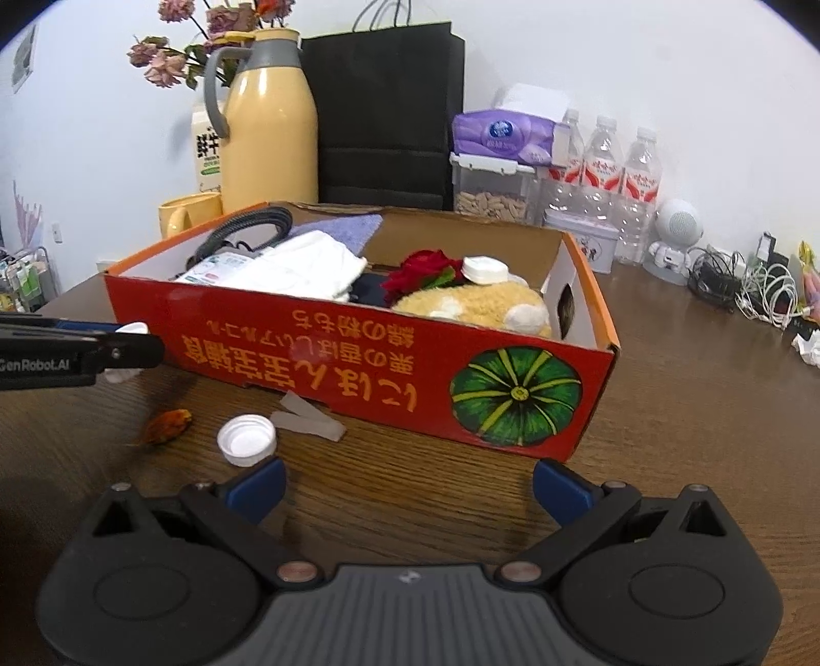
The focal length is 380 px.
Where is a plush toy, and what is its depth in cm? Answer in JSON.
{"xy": [511, 306], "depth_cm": 20.8}
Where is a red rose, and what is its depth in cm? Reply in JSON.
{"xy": [428, 269], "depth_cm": 22.9}
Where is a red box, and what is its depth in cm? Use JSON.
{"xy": [471, 384], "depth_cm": 17.0}
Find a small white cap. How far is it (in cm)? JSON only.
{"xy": [246, 440], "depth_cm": 17.7}
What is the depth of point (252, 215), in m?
0.253
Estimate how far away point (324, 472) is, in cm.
17.4
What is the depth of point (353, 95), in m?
0.449
